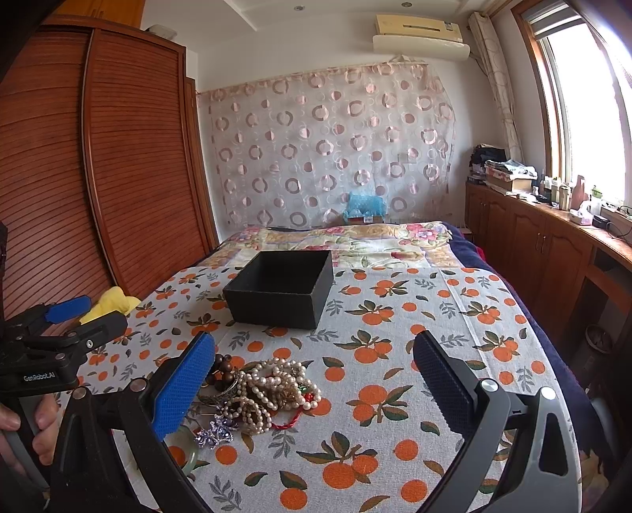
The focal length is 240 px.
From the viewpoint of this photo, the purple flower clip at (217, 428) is 0.6 ft away.
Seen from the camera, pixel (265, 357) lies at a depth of 0.9 ft.
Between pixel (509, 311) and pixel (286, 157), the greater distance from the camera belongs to pixel (286, 157).
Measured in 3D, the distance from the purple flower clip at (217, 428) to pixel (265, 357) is 0.4 ft.
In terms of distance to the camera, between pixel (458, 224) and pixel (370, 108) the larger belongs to pixel (458, 224).
